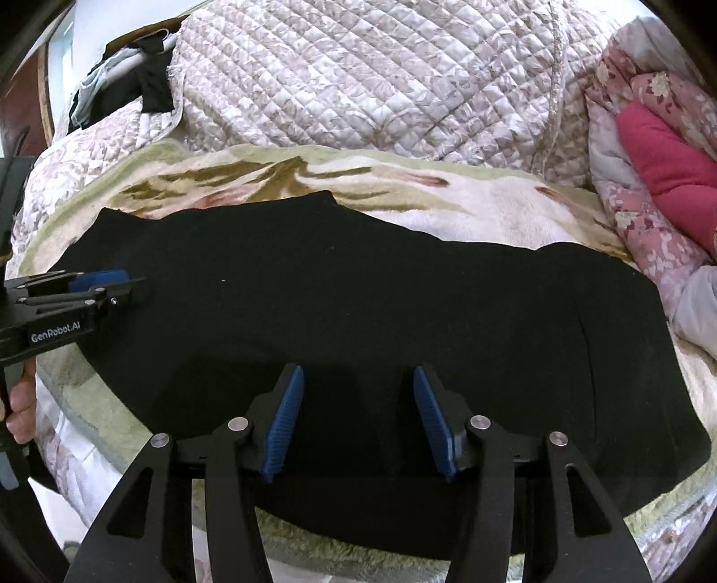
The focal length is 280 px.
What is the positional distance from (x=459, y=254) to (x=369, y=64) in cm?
41.4

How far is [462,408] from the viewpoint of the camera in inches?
3.24

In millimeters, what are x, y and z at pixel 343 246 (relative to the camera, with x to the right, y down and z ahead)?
(-10, -38, 191)

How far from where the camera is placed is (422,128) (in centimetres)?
38.3

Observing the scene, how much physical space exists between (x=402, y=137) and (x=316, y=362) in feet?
1.38

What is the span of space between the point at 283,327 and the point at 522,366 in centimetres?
12.5

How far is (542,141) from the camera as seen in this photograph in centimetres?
32.9

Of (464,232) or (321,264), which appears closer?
(321,264)

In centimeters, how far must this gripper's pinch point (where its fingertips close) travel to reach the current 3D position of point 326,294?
5.4

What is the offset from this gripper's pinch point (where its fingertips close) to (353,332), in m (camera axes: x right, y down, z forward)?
(-0.003, -0.020, 0.013)

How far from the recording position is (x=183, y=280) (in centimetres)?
17.3

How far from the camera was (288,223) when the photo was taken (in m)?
0.22

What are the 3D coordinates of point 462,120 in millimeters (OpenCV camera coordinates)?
(174, -297, 359)

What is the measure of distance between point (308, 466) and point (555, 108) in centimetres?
54.9

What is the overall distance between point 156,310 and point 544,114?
56.4cm

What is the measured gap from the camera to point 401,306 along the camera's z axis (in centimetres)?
15.1

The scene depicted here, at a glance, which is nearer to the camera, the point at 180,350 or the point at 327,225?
the point at 180,350

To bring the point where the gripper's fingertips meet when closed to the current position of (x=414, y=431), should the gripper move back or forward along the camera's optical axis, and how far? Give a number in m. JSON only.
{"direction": "back", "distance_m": 0.024}

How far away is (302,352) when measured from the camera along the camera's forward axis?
135 millimetres

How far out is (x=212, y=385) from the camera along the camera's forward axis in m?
0.12

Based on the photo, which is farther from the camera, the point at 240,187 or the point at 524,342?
the point at 240,187

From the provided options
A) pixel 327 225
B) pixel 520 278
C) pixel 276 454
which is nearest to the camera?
pixel 276 454

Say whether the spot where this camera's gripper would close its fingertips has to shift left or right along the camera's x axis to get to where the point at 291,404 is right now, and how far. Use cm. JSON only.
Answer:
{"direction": "left", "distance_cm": 2.6}

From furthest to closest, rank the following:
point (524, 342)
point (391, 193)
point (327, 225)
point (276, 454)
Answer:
point (391, 193) > point (327, 225) > point (524, 342) > point (276, 454)

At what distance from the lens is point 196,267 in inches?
7.21

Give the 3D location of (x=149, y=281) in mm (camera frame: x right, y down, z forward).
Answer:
(-164, -15, 172)

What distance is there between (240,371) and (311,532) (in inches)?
3.31
